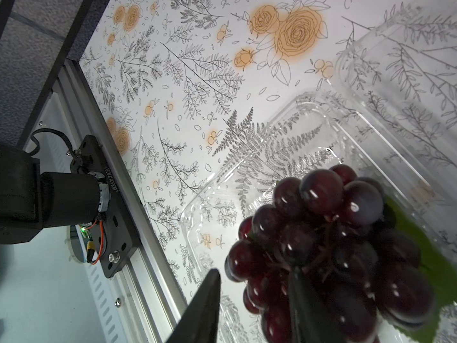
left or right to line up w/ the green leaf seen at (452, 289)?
right
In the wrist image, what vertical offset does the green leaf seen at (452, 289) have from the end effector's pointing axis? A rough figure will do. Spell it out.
down three centimetres
